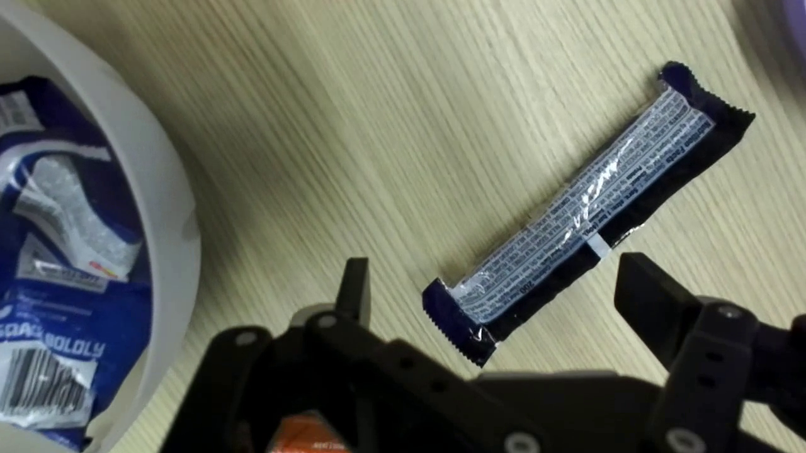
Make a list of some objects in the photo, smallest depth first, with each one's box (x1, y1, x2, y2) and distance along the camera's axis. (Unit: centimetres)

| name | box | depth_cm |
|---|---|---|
| white bowl | [0, 0, 201, 453] | 15.0 |
| blue snack packet | [0, 77, 152, 450] | 19.0 |
| dark blue snack bar | [423, 62, 755, 366] | 19.1 |

